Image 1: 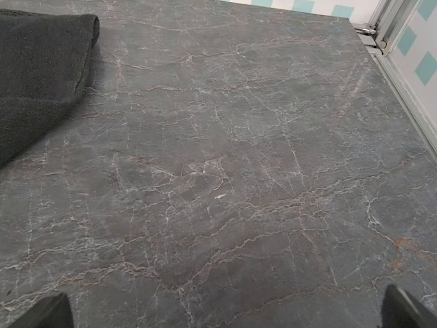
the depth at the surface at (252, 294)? 19.0 cm
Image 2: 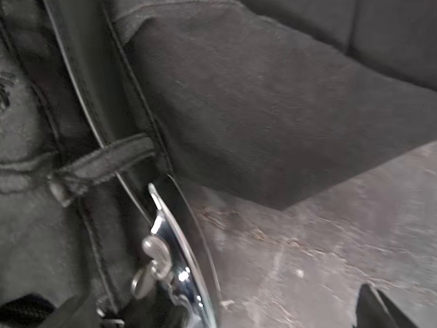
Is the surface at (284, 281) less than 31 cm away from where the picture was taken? Yes
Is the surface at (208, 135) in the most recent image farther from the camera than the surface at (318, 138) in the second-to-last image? No
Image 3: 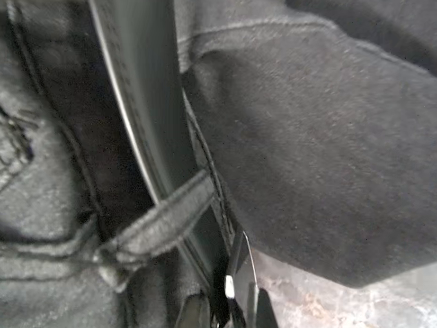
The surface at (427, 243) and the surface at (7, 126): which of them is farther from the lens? The surface at (427, 243)
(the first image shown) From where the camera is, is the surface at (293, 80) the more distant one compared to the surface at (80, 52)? Yes
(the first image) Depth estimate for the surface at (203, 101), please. 28.7 cm
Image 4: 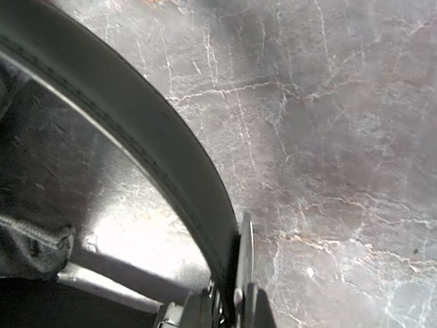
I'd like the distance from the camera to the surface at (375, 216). 14.4 cm
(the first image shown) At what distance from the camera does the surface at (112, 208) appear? 20.9 cm
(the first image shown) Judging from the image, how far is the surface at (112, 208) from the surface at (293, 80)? 22.3 cm
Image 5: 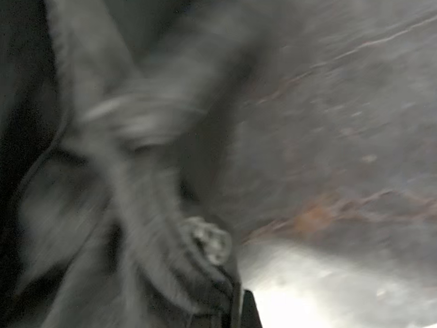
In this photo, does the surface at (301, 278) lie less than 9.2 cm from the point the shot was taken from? No
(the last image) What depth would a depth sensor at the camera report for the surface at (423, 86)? 11.6 cm
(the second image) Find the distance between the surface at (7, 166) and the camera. 12.2 cm
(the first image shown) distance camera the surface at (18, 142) 22.2 cm
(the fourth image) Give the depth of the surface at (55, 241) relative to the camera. 14.5 cm
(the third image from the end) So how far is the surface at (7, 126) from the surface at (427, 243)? 17.9 cm
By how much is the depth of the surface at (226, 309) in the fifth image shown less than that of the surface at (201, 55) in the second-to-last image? 4.9 cm
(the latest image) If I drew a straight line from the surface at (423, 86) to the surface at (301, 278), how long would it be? 8.4 cm
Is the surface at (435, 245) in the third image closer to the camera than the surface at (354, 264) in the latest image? No
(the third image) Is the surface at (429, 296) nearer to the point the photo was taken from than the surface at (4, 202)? No
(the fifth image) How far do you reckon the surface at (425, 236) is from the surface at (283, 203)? 5.3 cm
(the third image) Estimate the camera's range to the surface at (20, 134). 7.3 cm
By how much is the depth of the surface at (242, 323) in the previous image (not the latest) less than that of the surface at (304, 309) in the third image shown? 8.5 cm
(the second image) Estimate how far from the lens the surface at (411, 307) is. 20.5 cm
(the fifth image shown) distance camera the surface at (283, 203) 13.6 cm
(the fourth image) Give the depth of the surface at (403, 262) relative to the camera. 14.6 cm
